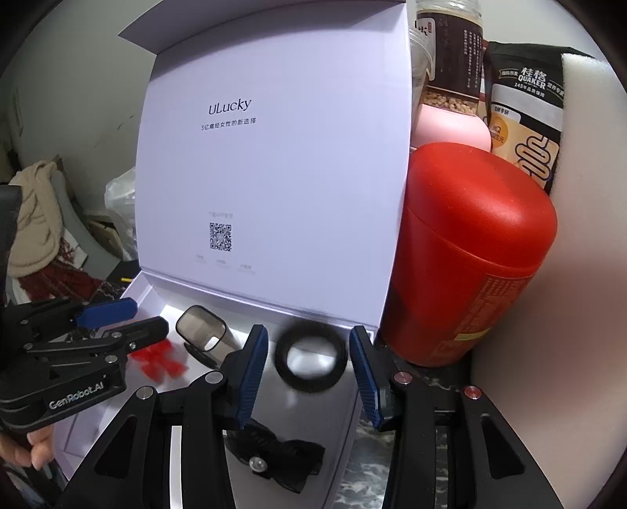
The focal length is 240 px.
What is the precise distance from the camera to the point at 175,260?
179mm

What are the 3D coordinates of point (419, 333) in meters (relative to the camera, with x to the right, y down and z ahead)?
(0.075, 0.045, 0.146)

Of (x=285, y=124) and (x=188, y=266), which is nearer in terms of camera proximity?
(x=285, y=124)

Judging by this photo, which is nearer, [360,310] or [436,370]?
[360,310]

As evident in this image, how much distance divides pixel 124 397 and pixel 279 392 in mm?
163

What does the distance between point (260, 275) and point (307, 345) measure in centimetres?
7.1

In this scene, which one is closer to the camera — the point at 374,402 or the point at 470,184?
the point at 374,402

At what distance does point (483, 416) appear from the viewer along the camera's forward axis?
4.9cm

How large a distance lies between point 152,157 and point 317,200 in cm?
15.1

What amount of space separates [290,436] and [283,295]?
0.352 feet

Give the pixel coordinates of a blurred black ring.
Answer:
(309,385)

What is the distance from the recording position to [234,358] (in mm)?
88

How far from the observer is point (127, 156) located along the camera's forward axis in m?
0.427

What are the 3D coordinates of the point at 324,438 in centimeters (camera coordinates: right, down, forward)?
(1.2, 12.5, 14.4)

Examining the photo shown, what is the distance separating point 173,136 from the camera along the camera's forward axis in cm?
14.6

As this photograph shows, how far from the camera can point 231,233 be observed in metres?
0.153

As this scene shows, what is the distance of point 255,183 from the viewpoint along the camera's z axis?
0.138 metres

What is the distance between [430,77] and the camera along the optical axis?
0.125 m

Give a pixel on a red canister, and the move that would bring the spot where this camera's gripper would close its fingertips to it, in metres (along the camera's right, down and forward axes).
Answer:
(470,254), offset (0.071, -0.042, -0.039)
